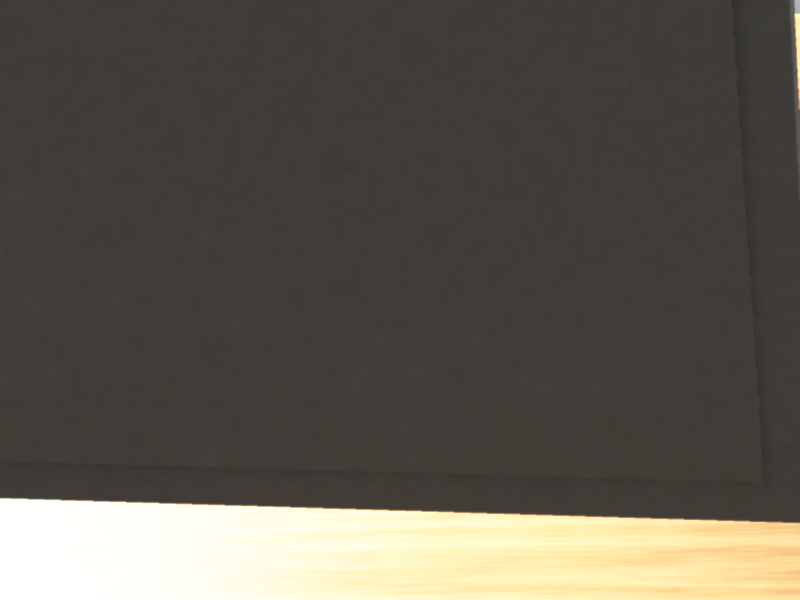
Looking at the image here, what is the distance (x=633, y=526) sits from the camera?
2.361 feet

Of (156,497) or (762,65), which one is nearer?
(762,65)

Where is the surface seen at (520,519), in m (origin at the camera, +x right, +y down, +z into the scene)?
(0.032, 0.058, 0.727)

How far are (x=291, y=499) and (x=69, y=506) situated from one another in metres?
0.235

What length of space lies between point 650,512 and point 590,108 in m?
0.095

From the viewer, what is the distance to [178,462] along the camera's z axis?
52.8 cm

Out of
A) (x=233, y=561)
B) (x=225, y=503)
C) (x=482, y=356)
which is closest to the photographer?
(x=482, y=356)

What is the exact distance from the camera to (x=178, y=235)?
48.9 centimetres

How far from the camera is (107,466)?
533 millimetres

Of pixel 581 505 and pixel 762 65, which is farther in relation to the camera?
pixel 581 505

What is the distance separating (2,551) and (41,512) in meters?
0.016

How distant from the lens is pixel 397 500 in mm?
526

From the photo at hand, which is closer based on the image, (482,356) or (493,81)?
(493,81)

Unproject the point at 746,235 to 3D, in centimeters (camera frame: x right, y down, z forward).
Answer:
(5.9, -1.1, 46.7)

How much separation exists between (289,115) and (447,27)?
0.035 metres

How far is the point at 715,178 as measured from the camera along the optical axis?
460mm

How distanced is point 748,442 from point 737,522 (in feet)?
0.724

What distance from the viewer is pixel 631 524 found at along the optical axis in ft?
2.363

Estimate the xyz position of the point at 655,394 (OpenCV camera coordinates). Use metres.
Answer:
(0.046, 0.017, 0.495)

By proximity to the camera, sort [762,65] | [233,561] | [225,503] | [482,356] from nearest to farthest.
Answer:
[762,65] < [482,356] < [225,503] < [233,561]

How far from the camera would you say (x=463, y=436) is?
51.0cm

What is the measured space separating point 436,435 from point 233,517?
0.239 m

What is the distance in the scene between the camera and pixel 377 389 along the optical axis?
19.93 inches
